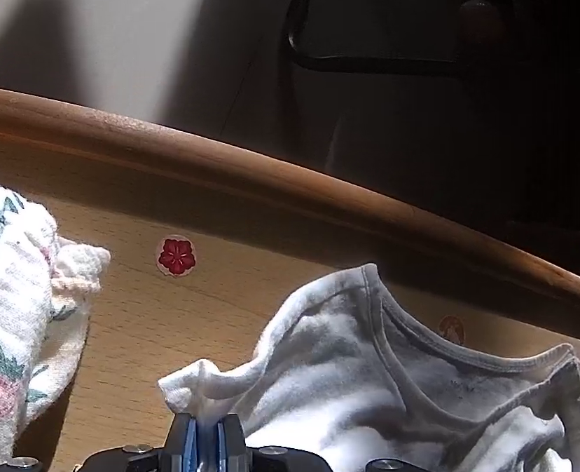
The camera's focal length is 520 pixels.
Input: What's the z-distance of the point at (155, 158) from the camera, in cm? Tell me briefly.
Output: The point at (155, 158) appears at a camera distance of 19.4 centimeters.
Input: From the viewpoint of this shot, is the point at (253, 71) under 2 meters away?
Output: Yes
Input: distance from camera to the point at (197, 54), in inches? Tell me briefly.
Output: Along the camera's viewing axis, the point at (197, 54) is 28.7 inches out.
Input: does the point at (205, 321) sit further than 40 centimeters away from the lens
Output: No
